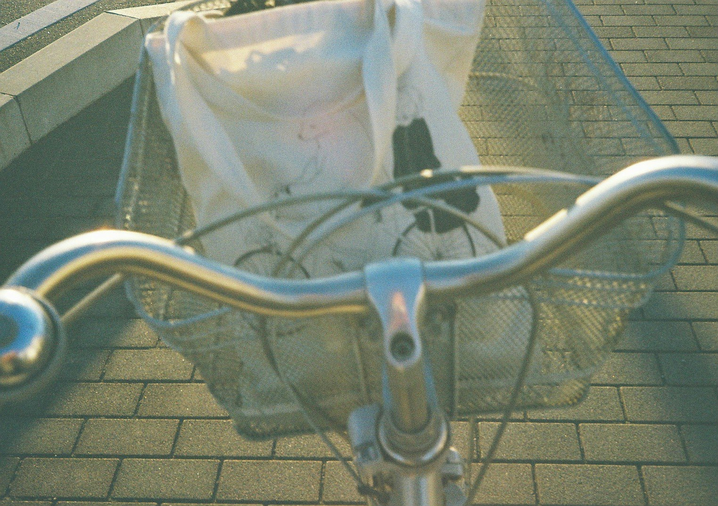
Input: What is the length of the paving brick at x=587, y=484 at its widest or tallest, whichever is longer?
Output: 0.20 m.
